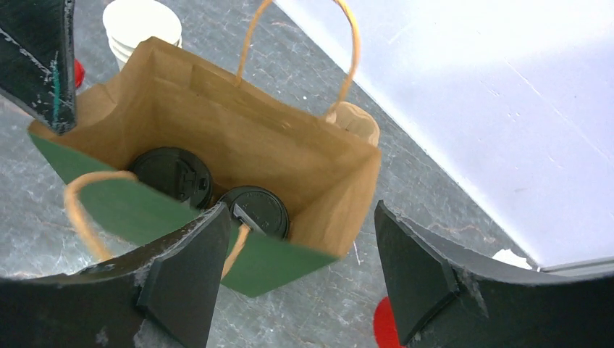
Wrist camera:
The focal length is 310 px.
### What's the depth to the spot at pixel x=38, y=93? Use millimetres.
172 millimetres.

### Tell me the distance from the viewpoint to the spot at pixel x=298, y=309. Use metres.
0.460 metres.

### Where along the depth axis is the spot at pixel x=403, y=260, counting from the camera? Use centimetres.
10.7 centimetres.

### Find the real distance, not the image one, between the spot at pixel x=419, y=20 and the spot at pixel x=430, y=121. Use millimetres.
212 millimetres.

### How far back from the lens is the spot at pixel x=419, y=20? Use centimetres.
59.9 centimetres.

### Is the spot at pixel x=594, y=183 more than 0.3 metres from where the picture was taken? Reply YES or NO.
YES.

